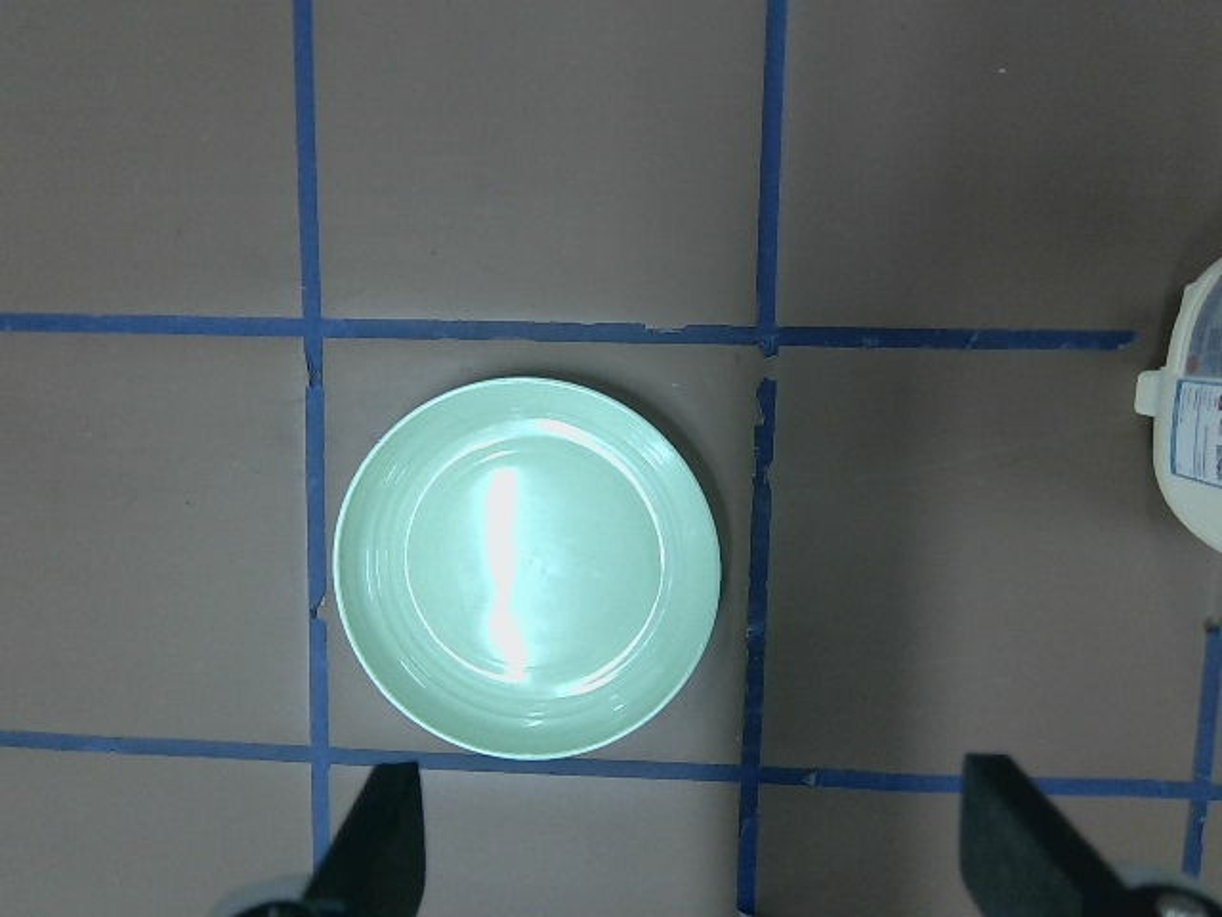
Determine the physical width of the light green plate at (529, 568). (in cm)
I'd say 20.8 cm.
